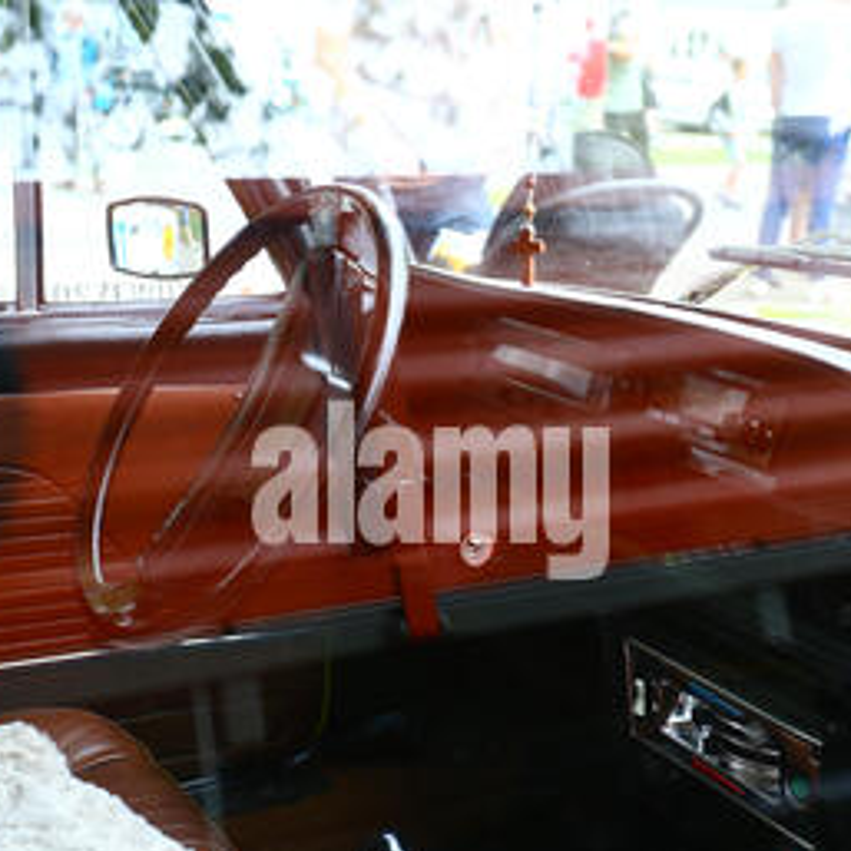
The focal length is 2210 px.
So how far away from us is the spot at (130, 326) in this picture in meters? 1.8 m
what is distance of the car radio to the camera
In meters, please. 1.6 m
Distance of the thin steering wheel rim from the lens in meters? 1.7 m
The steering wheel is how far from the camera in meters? 1.6 m
